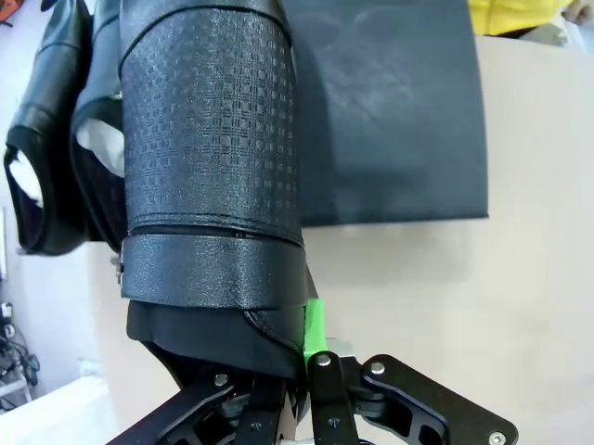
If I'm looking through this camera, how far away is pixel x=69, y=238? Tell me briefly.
It's roughly 27.1 centimetres from the lens.
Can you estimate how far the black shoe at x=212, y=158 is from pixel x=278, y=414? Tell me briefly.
Around 7.5 centimetres.
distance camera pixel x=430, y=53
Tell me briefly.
I'd say 22.6 centimetres.
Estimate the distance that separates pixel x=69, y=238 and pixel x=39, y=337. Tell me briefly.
They're about 214.1 centimetres apart.
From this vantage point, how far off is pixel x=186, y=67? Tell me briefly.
I'd estimate 9.3 centimetres.
